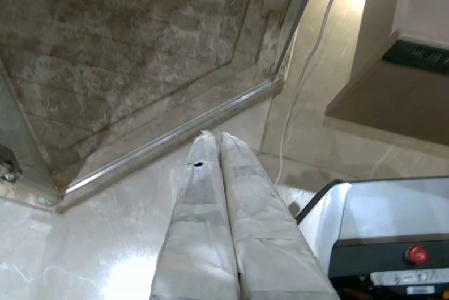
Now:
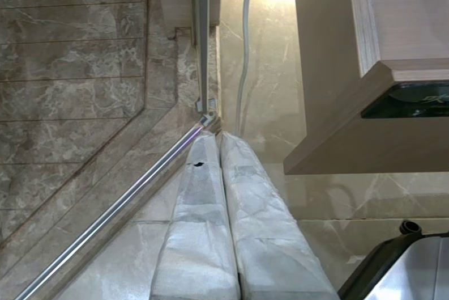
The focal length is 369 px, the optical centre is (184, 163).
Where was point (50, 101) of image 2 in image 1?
[165, 38]
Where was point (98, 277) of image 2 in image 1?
[169, 167]
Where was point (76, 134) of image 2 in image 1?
[179, 66]
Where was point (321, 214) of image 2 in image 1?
[338, 170]
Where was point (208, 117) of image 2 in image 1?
[276, 78]
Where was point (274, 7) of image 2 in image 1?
[346, 15]
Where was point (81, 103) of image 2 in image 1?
[187, 45]
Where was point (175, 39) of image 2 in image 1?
[266, 18]
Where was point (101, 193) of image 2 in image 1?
[186, 109]
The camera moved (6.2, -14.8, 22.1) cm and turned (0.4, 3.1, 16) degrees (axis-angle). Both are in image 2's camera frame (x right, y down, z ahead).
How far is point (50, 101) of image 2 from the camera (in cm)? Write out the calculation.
In image 1: (165, 38)
Lens distortion: small
With the camera's turn undone = (165, 38) rotated by (-0.4, -3.1, -16) degrees = (112, 53)
Parallax in x = 112 - 50 = 62 px
Pixels from centre = 112 - 184 = -72 px
Depth = (focal length * move right - pixels from centre * move ahead) / parallax = (369 * 6.2 - (-72) * 22.1) / 62 = (2287.8 - (-1591.2)) / 62 = 3879 / 62 = 62.6 cm
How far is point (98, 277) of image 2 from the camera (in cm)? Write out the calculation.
In image 1: (169, 167)
Lens distortion: small
With the camera's turn undone = (169, 167) rotated by (-0.4, -3.1, -16) degrees = (151, 176)
Parallax in y = 176 - 277 = -101 px
Pixels from centre = 176 - 163 = 13 px
Depth = (focal length * move down - pixels from centre * move ahead) / parallax = (369 * (-14.8) - 13 * 22.1) / (-101) = (-5461.2 - 287.3) / (-101) = -5748.5 / (-101) = 56.9 cm
